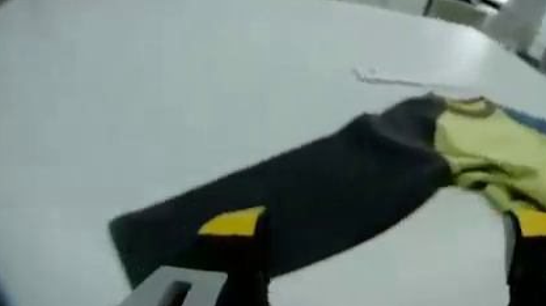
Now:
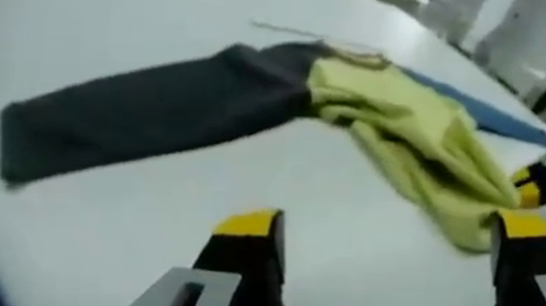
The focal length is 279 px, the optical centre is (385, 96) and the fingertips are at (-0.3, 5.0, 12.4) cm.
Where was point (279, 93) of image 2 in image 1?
[424, 171]
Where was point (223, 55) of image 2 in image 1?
[350, 129]
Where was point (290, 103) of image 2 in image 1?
[434, 180]
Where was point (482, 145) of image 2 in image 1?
out of view
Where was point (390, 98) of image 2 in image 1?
[514, 157]
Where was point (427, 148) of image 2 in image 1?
out of view
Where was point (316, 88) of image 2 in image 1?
[451, 157]
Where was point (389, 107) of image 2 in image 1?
[517, 169]
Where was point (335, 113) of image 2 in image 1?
[470, 179]
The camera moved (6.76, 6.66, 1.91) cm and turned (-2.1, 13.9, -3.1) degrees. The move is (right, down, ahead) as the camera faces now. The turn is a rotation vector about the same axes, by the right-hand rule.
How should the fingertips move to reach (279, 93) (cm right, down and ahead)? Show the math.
In image 1: (424, 171)
Lens distortion: too large to triangulate
Depth by eye ~ 25.6 cm
Right of the camera ~ -10.2 cm
Down from the camera ~ -0.3 cm
From the fingertips = (right, down, depth) - fingertips = (-10.2, -0.3, 25.6) - (-0.3, 5.0, 12.4) = (-9.9, -5.3, 13.2) cm
Between the fingers? no
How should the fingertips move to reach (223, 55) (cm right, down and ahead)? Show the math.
In image 1: (350, 129)
Lens distortion: too large to triangulate
Depth by eye ~ 27.2 cm
Right of the camera ~ -18.2 cm
Down from the camera ~ -4.6 cm
From the fingertips = (right, down, depth) - fingertips = (-18.2, -4.6, 27.2) - (-0.3, 5.0, 12.4) = (-17.9, -9.6, 14.8) cm
Between the fingers? no
